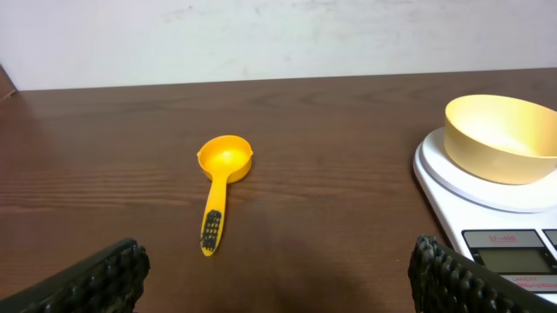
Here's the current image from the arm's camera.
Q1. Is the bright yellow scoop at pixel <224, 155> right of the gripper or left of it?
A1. Left, I think.

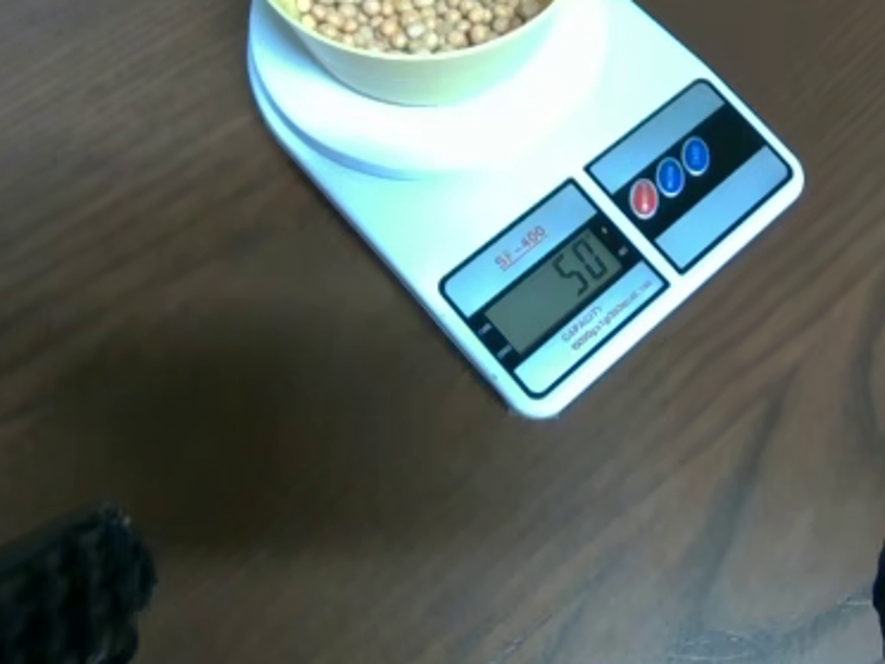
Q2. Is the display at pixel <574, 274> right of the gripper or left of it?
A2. Right, I think.

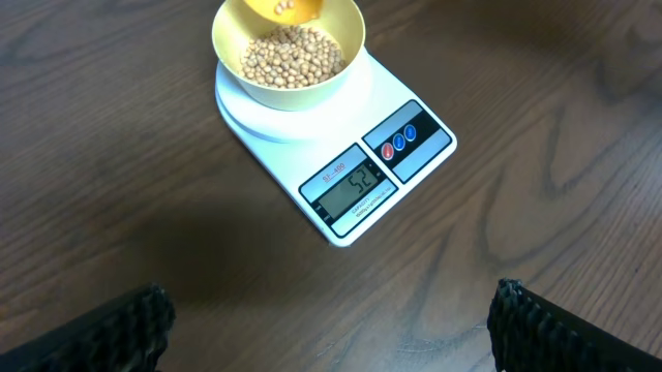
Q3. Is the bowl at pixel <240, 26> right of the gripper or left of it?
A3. Left, I think.

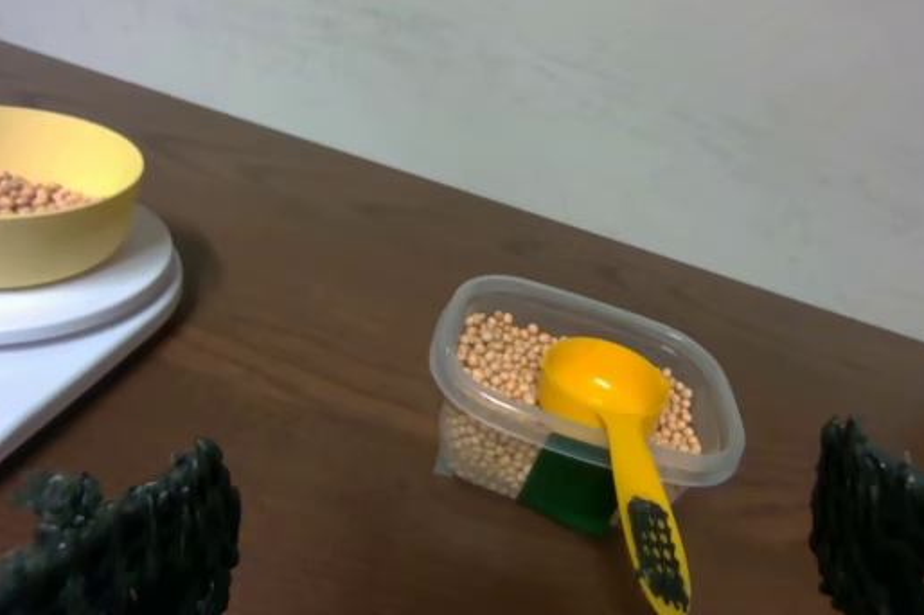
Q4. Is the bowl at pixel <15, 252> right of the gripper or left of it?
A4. Left, I think.

